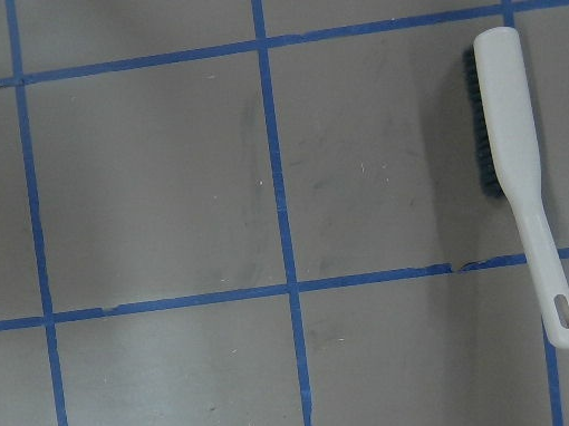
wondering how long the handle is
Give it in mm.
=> Roughly 123mm.
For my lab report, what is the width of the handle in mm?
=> roughly 23mm
